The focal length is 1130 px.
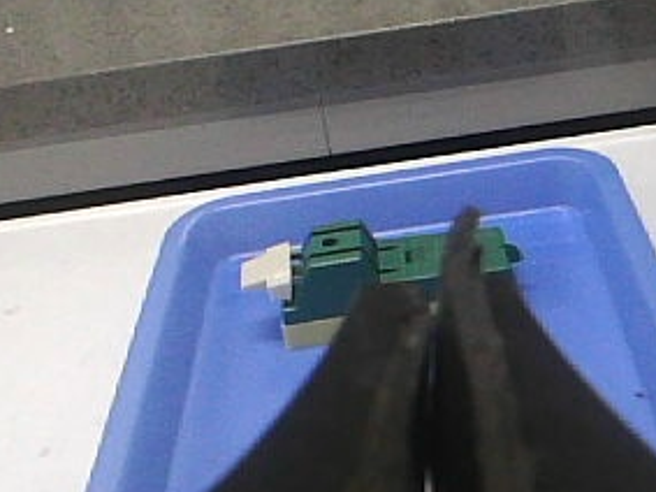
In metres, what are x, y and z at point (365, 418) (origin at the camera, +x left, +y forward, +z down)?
(-0.003, 0.091, 0.013)

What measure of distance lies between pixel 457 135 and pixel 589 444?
673mm

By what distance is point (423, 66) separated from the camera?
0.716 metres

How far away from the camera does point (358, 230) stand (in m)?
0.592

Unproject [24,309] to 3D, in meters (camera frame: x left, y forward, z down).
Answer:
(0.173, 0.685, 0.035)

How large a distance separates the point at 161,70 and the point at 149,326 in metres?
0.201

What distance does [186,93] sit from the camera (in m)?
0.732

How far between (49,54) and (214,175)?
0.443 ft

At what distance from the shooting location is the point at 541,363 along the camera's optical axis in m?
0.097

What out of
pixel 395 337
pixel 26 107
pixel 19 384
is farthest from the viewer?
pixel 26 107

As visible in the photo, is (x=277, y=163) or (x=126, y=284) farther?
(x=277, y=163)

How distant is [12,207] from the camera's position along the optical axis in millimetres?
792

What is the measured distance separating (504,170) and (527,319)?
1.853ft

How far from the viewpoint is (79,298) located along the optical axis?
0.685 m

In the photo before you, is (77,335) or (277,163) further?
(277,163)

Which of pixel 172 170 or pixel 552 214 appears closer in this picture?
pixel 552 214

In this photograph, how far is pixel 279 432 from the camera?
0.297ft

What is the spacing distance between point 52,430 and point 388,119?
0.287m

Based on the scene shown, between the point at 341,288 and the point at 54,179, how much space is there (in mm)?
280

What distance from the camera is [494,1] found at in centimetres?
71.1

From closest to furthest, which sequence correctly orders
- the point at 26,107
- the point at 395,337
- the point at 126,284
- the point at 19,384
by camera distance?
the point at 395,337, the point at 19,384, the point at 126,284, the point at 26,107

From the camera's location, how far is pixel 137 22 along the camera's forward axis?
0.791 m

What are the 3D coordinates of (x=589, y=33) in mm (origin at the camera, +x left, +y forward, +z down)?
(-165, 698, -133)
